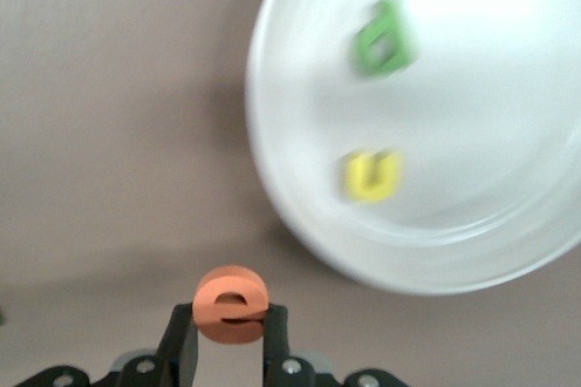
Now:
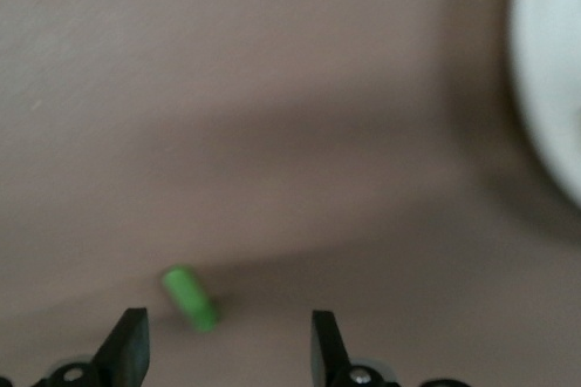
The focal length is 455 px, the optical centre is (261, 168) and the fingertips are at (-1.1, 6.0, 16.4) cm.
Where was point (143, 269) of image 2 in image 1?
out of view
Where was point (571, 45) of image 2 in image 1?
[326, 104]
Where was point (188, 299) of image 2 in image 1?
out of view
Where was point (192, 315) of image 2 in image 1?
out of view
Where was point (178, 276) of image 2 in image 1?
out of view
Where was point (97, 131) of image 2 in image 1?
out of view
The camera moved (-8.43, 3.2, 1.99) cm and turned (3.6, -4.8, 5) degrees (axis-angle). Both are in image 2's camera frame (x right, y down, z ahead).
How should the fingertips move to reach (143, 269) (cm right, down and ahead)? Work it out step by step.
In image 1: out of view, so can't triangulate
Depth ≈ 20.3 cm
Right of the camera = (x - centre x) × depth / focal length = (143 - 261) × 20.3 / 455 = -5.3 cm
Down from the camera = (y - centre y) × depth / focal length = (269 - 168) × 20.3 / 455 = 4.5 cm
From the fingertips = (right, down, depth) - fingertips = (-5.3, 4.5, 20.3) - (-1.1, 6.0, 16.4) = (-4.2, -1.5, 3.9) cm
If I closed now, would that point be between the fingertips? no
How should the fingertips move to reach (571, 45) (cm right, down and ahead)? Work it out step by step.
In image 1: (326, 104)
Lens distortion: small
Without the rotation = (326, 104) rotated by (-3.6, 4.8, -5) degrees = (360, 125)
Shift in x = 360 - 571 = -211 px
Pixels from centre = 360 - 261 = 99 px
Depth = (focal length × move right - pixels from centre × move ahead) / shift = (455 × (-8.43) - 99 × 1.99) / (-211) = (-3835.65 - 197.01) / (-211) = -4032.66 / (-211) = 19.1 cm
Right of the camera ≈ 13.2 cm
Down from the camera ≈ -5.2 cm
From the fingertips = (right, down, depth) - fingertips = (13.2, -5.2, 19.1) - (-1.1, 6.0, 16.4) = (14.3, -11.2, 2.7) cm
If I closed now, would that point be between the fingertips? no
